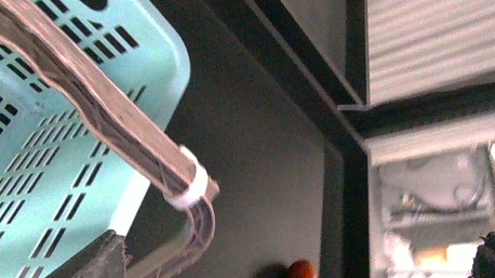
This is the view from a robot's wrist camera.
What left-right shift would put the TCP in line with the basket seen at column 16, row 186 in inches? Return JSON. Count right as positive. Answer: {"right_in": -8.6}
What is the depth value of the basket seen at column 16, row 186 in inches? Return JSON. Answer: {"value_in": 14.6}
